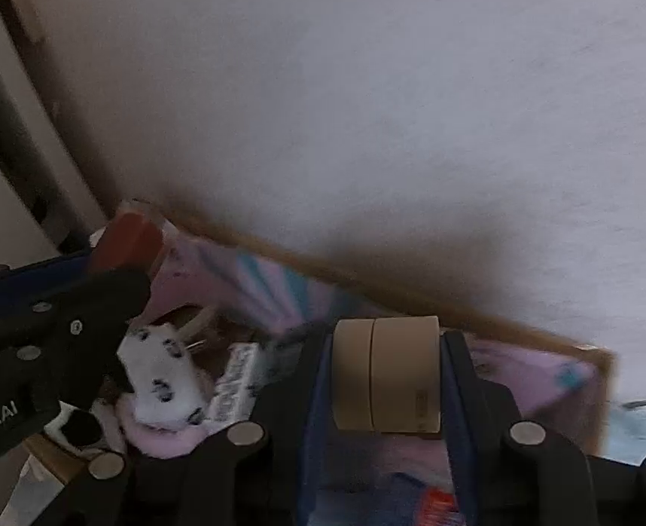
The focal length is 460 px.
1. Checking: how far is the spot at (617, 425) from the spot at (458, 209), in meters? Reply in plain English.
The direct distance between the spot at (617, 425) and the spot at (458, 209) works out to 0.181 meters.
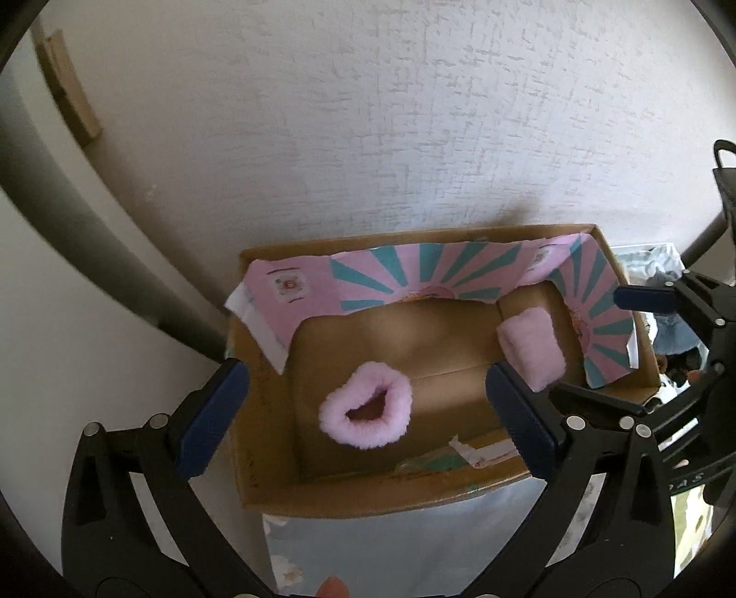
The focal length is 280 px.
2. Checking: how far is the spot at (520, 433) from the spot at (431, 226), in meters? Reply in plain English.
The direct distance between the spot at (520, 433) and the spot at (431, 226) works out to 0.211 meters.
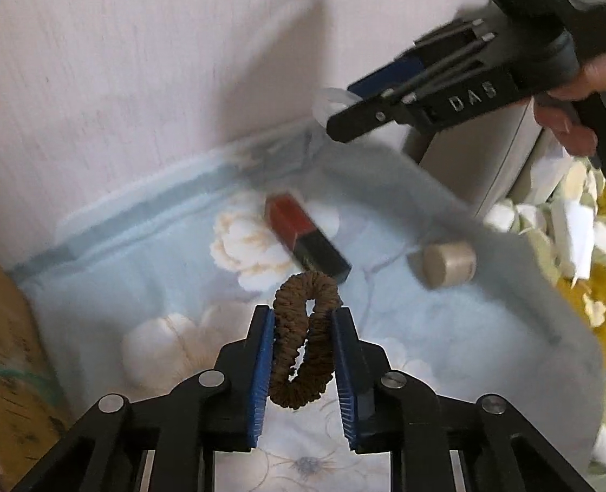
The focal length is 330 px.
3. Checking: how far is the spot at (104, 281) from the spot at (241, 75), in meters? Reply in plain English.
The direct distance between the spot at (104, 281) and the spot at (241, 75) works out to 0.168 meters.
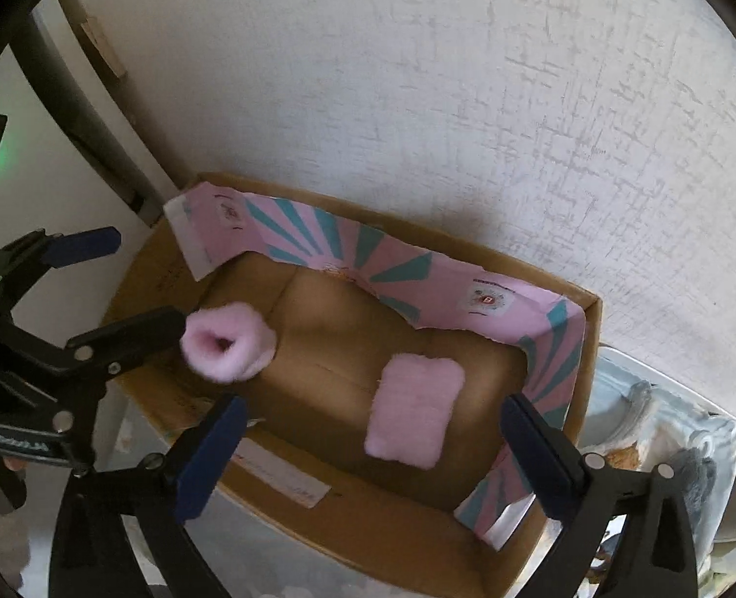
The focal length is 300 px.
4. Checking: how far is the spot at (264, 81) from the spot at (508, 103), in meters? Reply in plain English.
The direct distance between the spot at (264, 81) and the spot at (508, 103) works out to 0.131 meters.
